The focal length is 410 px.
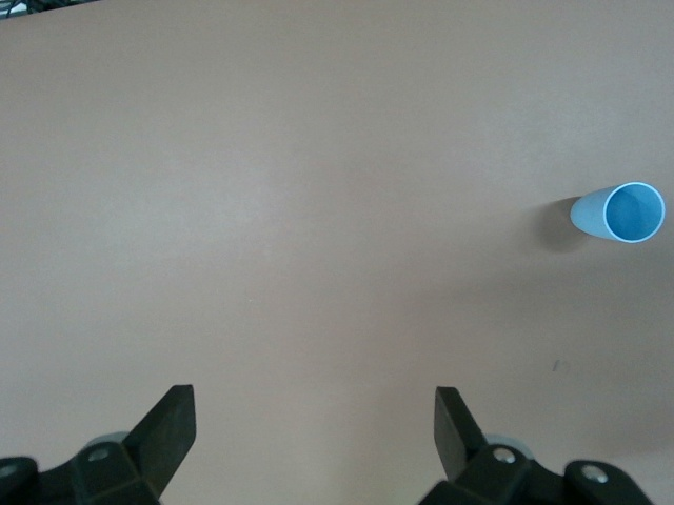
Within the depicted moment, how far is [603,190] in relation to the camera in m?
0.557

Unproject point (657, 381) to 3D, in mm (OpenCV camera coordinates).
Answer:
(510, 200, 650)

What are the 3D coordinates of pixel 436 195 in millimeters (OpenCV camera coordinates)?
(147, -95, 626)

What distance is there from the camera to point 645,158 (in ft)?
2.016

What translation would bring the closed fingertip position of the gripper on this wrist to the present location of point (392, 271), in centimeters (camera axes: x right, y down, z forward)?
(9.1, -3.9, 47.5)

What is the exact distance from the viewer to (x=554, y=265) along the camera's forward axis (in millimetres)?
634

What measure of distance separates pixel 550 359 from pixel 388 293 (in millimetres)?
283

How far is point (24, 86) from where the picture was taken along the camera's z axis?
24.30 inches

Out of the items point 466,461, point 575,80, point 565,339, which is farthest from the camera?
point 565,339

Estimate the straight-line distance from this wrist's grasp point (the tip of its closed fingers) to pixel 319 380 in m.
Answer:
0.514

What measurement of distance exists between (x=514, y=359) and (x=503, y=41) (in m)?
0.488

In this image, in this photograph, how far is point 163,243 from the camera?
0.639m

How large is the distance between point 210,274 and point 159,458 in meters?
0.541

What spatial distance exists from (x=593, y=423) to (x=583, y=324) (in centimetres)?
16.7

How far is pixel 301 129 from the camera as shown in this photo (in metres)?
0.618

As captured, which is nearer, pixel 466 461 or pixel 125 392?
pixel 466 461

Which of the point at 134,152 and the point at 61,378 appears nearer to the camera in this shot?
the point at 134,152

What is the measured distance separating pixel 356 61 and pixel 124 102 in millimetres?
358

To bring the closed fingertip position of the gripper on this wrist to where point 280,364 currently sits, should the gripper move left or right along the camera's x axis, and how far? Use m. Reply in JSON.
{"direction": "left", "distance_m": 0.086}

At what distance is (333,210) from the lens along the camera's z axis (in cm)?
63.0

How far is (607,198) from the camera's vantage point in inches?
20.96

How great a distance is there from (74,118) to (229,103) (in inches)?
9.50

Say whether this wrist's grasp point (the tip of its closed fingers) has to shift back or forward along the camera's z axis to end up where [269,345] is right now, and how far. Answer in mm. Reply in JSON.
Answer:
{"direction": "forward", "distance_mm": 490}

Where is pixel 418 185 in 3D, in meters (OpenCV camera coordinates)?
(0.120, -0.109, 0.624)

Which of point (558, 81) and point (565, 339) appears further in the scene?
point (565, 339)

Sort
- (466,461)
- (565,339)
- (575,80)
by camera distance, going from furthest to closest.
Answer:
(565,339) → (575,80) → (466,461)

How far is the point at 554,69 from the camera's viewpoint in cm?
60.3
